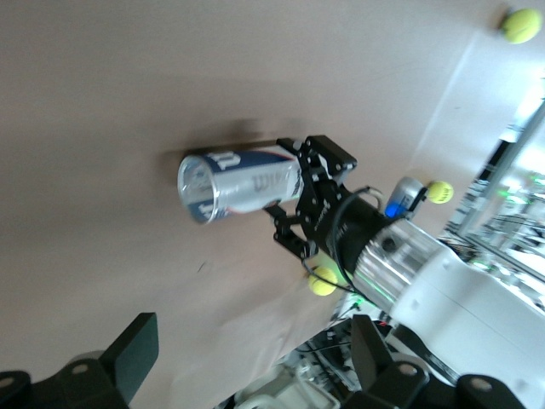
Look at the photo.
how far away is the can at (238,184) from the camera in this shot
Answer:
352 mm
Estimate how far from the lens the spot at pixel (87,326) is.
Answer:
406 mm
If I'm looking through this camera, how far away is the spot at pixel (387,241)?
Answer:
338 mm
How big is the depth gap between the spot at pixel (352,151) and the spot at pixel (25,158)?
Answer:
344 mm
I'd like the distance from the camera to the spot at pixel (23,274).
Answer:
318 mm
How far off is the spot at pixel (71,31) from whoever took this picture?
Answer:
244 mm
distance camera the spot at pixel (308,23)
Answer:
386 mm
